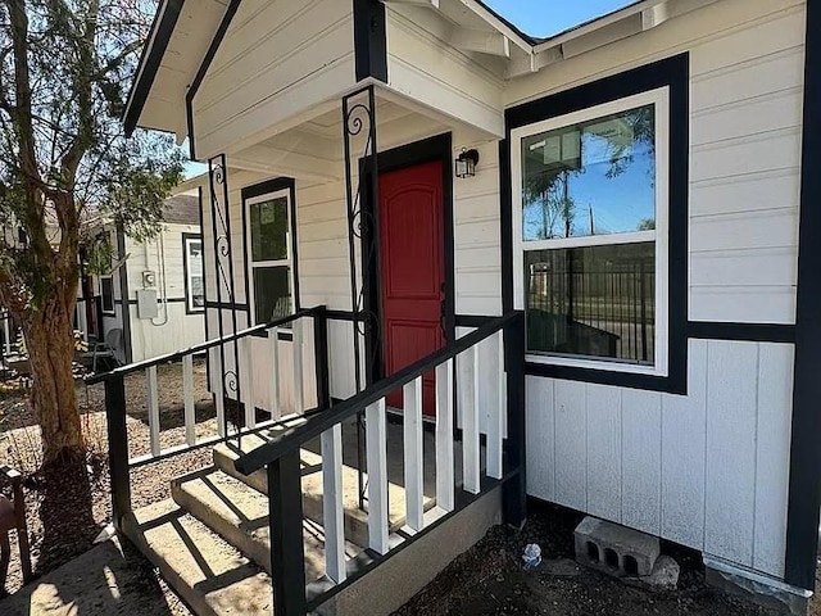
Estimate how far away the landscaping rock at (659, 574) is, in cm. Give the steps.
Edge pixels: (626, 578), (679, 578)
Real span ≈ 27.2 cm
Apparent span = 679 - 626 = 53 px
Focal length ≈ 490 px
Distance = focal length * real span / apparent span = 490 * 27.2 / 53 = 251.5 cm
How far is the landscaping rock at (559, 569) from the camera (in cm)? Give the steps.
Edge pixels: (539, 567), (579, 567)
Real span ≈ 21.8 cm
Apparent span = 579 - 539 = 40 px
Distance = focal length * real span / apparent span = 490 * 21.8 / 40 = 267.1 cm
